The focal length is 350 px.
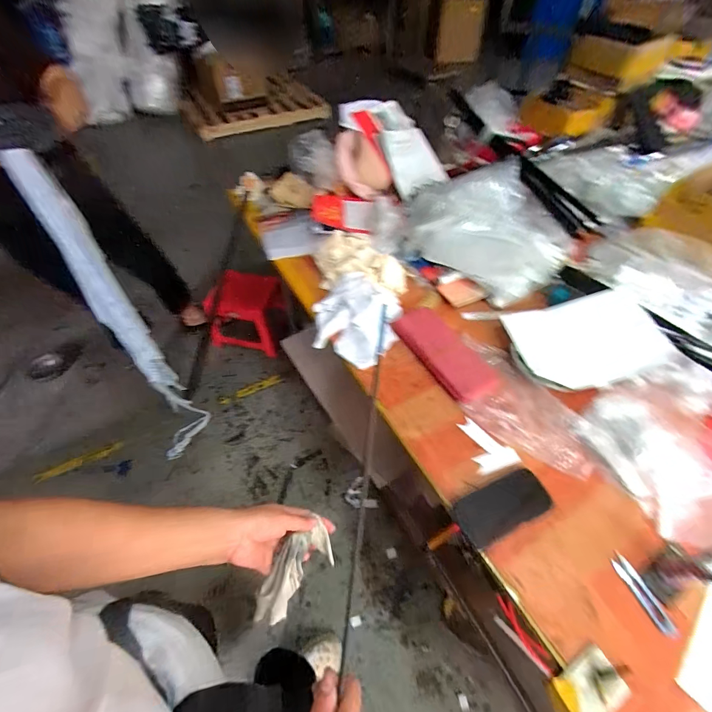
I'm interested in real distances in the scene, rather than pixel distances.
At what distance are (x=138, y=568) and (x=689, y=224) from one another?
1.284 m

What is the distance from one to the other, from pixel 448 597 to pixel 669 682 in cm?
66.6

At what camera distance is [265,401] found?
1.483 metres

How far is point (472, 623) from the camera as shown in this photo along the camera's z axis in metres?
1.010

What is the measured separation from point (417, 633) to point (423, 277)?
3.336 feet

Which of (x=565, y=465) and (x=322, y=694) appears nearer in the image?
(x=322, y=694)

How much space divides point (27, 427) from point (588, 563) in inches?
75.62

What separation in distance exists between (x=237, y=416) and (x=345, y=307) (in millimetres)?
852

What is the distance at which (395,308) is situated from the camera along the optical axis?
2.777ft

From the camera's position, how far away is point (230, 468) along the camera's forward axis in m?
1.320

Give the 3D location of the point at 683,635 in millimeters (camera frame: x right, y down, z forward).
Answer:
(459, 391, 489)

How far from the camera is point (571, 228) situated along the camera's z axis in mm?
897

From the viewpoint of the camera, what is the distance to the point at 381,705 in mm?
937

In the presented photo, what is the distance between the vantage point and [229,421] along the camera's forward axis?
1.409 meters

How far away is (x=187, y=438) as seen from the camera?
1.370m

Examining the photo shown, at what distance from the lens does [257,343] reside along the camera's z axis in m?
1.587

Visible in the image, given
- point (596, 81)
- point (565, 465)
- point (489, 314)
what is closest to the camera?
point (565, 465)

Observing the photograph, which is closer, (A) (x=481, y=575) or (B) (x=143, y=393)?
(A) (x=481, y=575)

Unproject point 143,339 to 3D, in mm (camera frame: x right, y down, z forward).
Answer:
(-611, -46, 1004)

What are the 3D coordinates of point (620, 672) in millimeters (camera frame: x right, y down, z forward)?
(339, 405, 447)

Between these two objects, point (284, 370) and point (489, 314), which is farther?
point (284, 370)

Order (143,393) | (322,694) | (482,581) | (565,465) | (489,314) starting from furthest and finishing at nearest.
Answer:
(143,393) → (482,581) → (489,314) → (565,465) → (322,694)

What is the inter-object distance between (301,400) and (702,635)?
1240mm
